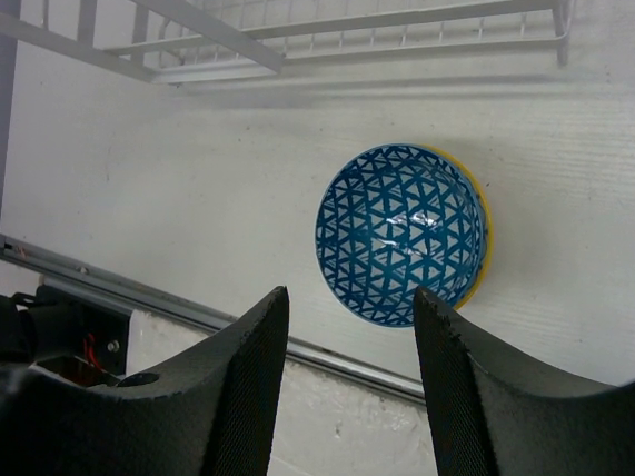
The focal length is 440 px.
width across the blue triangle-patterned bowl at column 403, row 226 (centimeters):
12
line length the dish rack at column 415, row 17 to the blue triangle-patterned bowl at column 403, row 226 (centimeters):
14
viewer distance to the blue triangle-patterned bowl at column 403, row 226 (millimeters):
325
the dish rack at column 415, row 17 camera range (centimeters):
24
